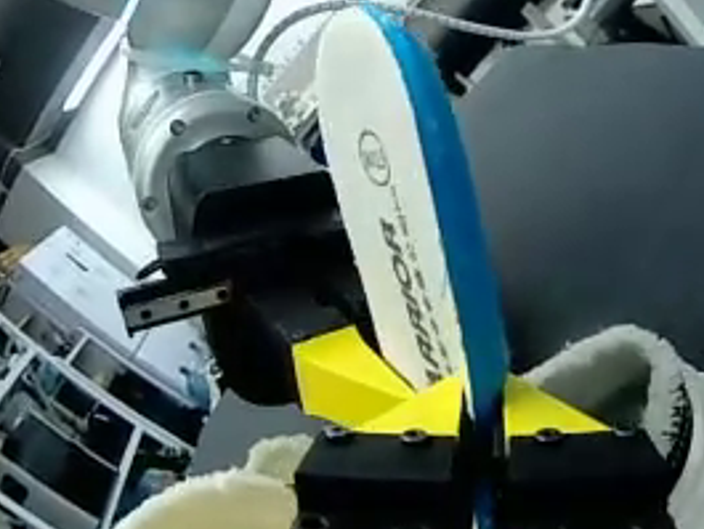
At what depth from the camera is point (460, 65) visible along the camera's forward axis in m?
1.23

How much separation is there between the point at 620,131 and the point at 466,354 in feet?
0.79

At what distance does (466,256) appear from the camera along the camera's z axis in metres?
0.10

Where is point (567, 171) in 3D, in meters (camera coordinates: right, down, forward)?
(0.128, -0.054, 0.314)

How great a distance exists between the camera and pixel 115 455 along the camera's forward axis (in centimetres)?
320.7

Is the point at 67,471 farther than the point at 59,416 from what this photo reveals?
No

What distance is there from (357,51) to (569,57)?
38.0 centimetres

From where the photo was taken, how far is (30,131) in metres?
4.37

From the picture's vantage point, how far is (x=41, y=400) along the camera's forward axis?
327.4 cm

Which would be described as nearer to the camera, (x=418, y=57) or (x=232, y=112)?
(x=418, y=57)

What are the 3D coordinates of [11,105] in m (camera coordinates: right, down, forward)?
(-2.988, -1.160, 4.033)

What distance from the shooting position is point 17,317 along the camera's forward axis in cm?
359.5

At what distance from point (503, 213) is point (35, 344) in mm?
3638

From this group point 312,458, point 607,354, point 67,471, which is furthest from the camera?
point 67,471

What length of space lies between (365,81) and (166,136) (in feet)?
0.67

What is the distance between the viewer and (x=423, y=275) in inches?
4.43

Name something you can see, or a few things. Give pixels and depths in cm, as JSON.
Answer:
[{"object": "strip", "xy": [402, 213], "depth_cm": 11.3}]

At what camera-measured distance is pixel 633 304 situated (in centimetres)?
20.5
